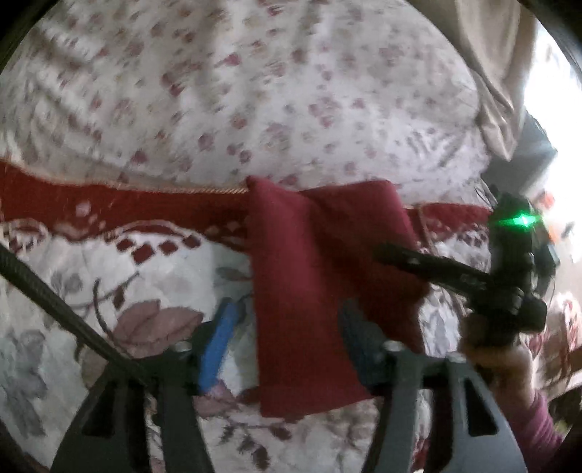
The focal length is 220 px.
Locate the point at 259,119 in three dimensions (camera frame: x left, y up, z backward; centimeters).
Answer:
(4.6, 19.8, -31.7)

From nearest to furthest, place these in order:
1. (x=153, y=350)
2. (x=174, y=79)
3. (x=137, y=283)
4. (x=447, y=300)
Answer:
1. (x=153, y=350)
2. (x=137, y=283)
3. (x=174, y=79)
4. (x=447, y=300)

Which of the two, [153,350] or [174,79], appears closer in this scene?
[153,350]

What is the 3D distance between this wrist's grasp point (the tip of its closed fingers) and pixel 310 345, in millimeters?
48

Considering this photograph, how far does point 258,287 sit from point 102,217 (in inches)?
10.19

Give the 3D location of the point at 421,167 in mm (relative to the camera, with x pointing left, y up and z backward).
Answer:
(-330, 189, -462)

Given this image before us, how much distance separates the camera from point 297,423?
0.159 meters

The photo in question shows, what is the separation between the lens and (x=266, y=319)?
166 mm

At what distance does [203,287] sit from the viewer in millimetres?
224

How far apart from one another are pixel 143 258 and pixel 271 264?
0.158 metres

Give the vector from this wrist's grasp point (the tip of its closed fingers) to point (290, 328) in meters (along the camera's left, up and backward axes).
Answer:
(-0.002, -0.029, -0.028)

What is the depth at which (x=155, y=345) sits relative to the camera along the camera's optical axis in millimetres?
165

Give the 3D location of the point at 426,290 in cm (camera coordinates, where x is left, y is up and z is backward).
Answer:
(-11.9, -4.0, -16.3)

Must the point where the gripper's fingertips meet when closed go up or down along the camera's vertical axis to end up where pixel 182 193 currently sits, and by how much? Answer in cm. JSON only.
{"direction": "up", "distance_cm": 11.6}

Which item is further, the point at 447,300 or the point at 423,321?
the point at 447,300

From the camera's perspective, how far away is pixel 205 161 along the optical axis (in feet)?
1.057

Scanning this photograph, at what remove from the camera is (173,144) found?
0.952 feet

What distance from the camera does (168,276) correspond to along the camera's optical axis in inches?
8.57

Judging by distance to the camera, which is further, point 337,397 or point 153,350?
point 153,350

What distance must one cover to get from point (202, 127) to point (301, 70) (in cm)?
19.6

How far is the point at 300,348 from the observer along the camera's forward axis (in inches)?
5.96

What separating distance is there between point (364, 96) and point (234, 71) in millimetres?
264

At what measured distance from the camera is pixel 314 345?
152 mm

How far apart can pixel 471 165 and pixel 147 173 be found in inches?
35.81

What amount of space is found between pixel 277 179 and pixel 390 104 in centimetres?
32.2

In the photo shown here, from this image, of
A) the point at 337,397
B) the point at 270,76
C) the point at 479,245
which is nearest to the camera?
the point at 337,397

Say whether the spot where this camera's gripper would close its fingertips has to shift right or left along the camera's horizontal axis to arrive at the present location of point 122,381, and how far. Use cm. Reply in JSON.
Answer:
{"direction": "left", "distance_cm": 5.2}
